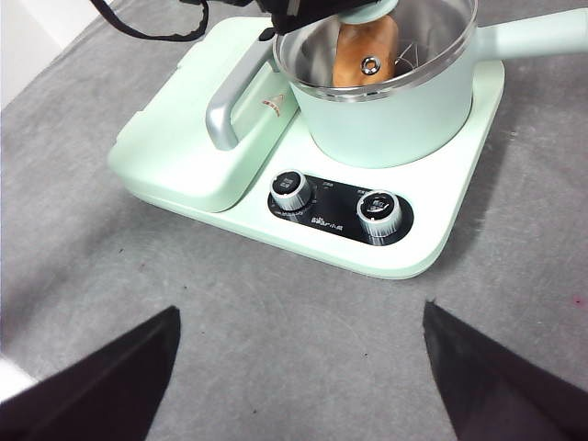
Prompt: the move, not forward, that aims the claw at the potato seen at (366, 50)?
1) 5.0 centimetres left, then 7.7 centimetres down 2) 5.0 centimetres right, then 7.7 centimetres up 3) 5.0 centimetres left, then 7.7 centimetres up 4) 5.0 centimetres right, then 7.7 centimetres down
Response: 2

Prompt: How far forward, along the gripper's axis, is the potato seen at (366, 50) from the tips of the jaws?
1) 44.9 centimetres 2) 7.5 centimetres 3) 13.6 centimetres 4) 24.7 centimetres
Response: 4

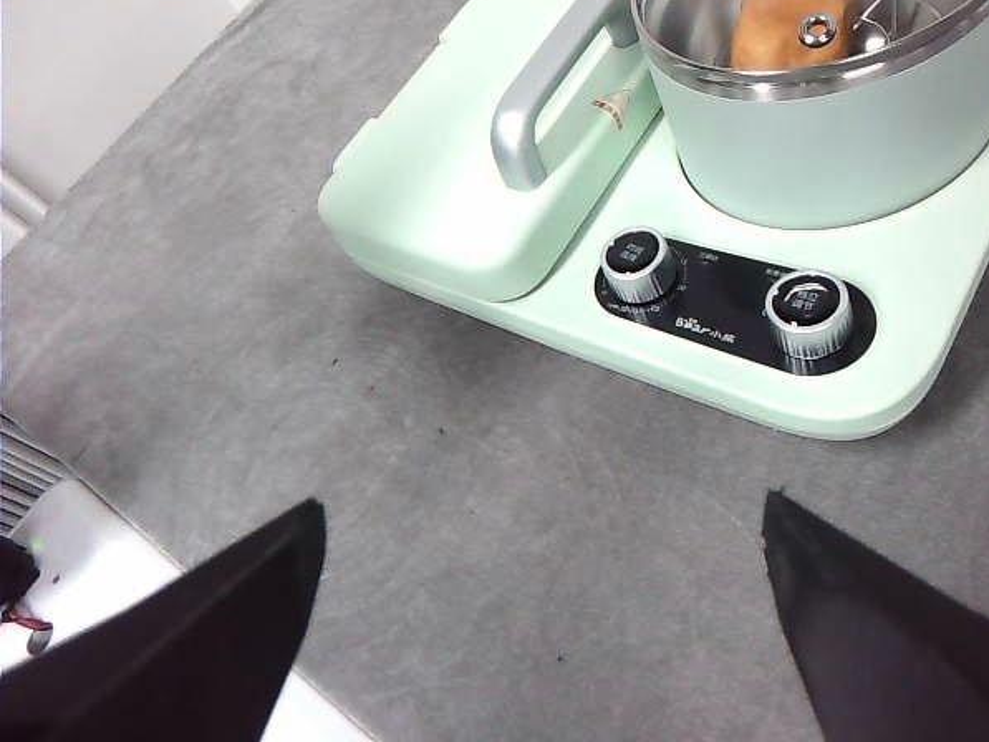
Prompt: How far forward, along the gripper's axis, is the raised silver handle seen at (544, 75) from the tips of the jaws?
1) 62.9 centimetres 2) 29.5 centimetres 3) 43.1 centimetres 4) 20.3 centimetres
Response: 2

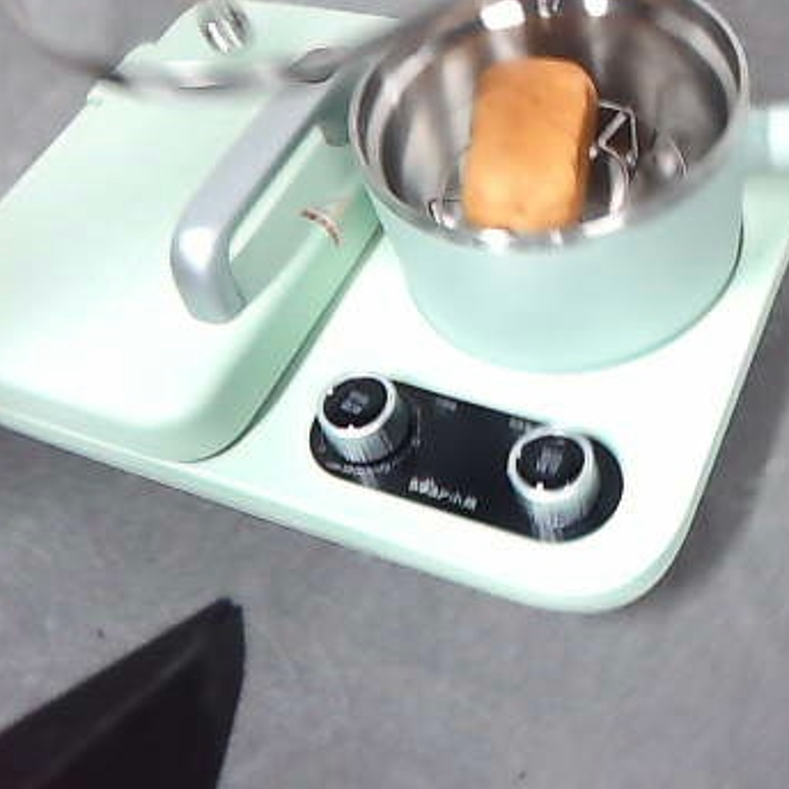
Prompt: How far forward, along the gripper's axis, is the potato seen at (528, 145) from the tips of the jaws?
1) 29.6 centimetres 2) 48.2 centimetres
Response: 1

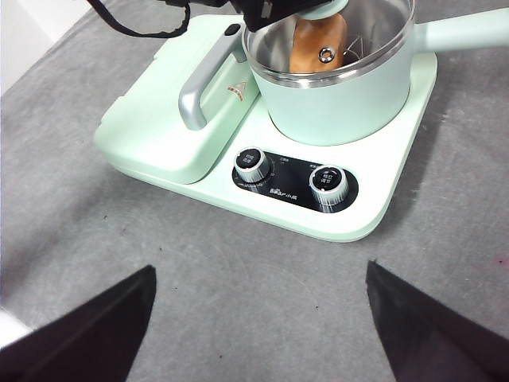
Prompt: How far forward, along the gripper's axis, is the potato seen at (317, 41) from the tips of the jaws?
1) 25.1 centimetres 2) 60.5 centimetres 3) 39.0 centimetres 4) 16.2 centimetres
Response: 1

